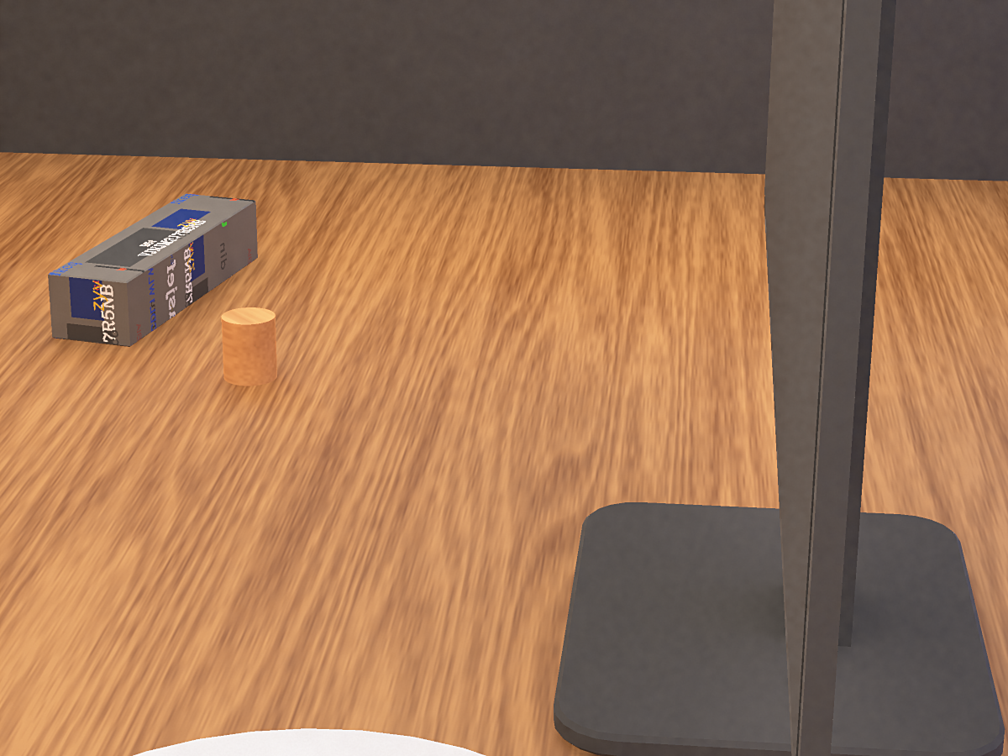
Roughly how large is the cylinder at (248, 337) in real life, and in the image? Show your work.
True size: about 4.3 cm
Edge pixels: (248, 307), (250, 384)
Size in pixels = sqrt((250 - 248)^2 + (384 - 307)^2) = 77 px
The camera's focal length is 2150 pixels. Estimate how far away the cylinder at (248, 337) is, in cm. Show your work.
Depth = focal length * true size / size in pixels = 2150 * 4.3 / 77 = 120.1 cm
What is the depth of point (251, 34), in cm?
159.3
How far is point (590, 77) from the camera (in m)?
1.583
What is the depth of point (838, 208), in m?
0.517
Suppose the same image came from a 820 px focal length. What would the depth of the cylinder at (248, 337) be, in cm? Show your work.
Depth = focal length * true size / size in pixels = 820 * 4.3 / 77 = 45.8 cm
